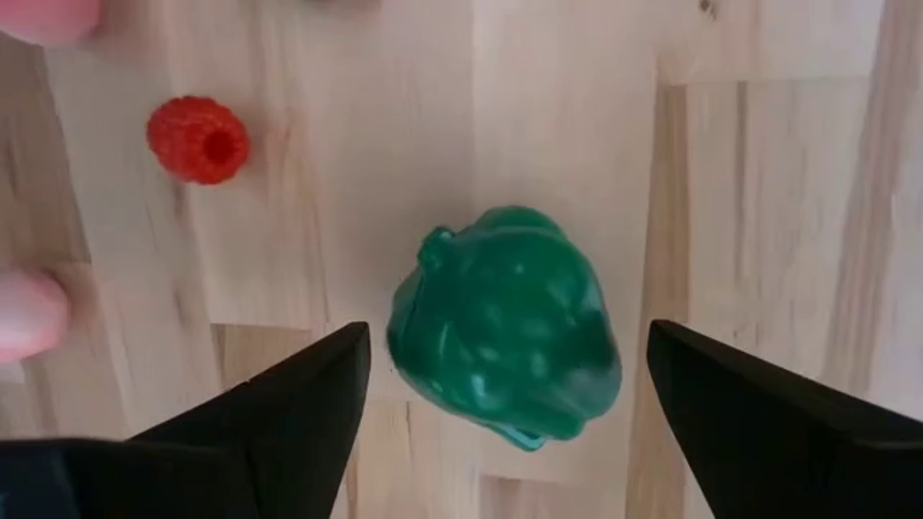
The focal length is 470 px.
Input: Is the arm lined up on the raspberry, give or take 5cm?
Output: No.
Input: The raspberry — how far ahead of the fingertips along the approach axis? Tell me briefly.
Output: 2.5cm ahead.
Input: Left/right offset of the green toy pepper with respect to the end effector? Tell me briefly.
Output: For the green toy pepper: 0.4cm to the left.
